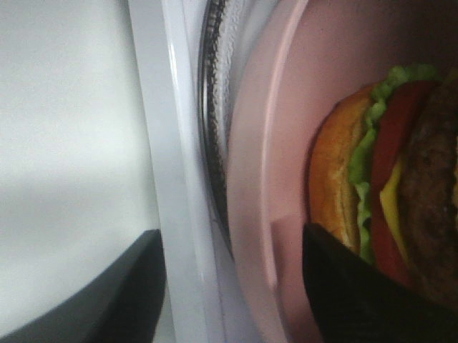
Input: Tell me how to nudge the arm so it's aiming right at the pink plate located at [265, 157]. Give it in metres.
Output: right by 0.005m / up by 0.042m
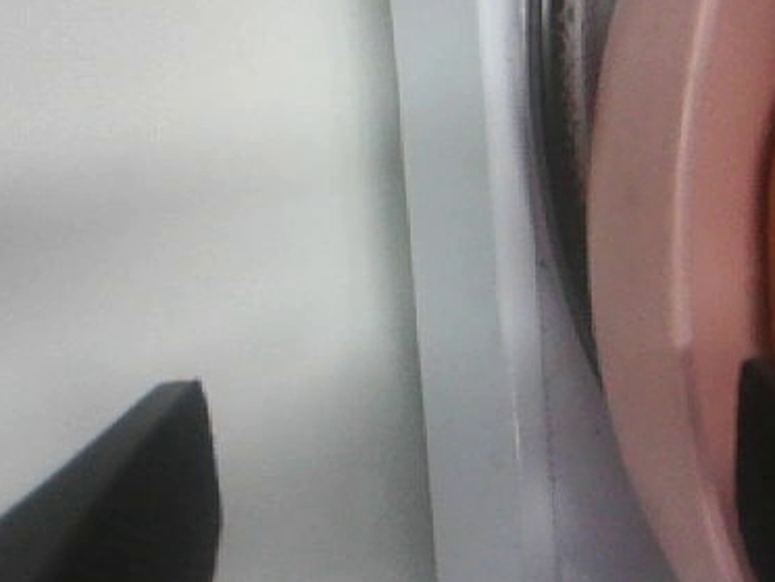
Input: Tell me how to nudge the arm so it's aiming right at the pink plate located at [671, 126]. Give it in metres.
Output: right by 0.024m / up by 0.034m
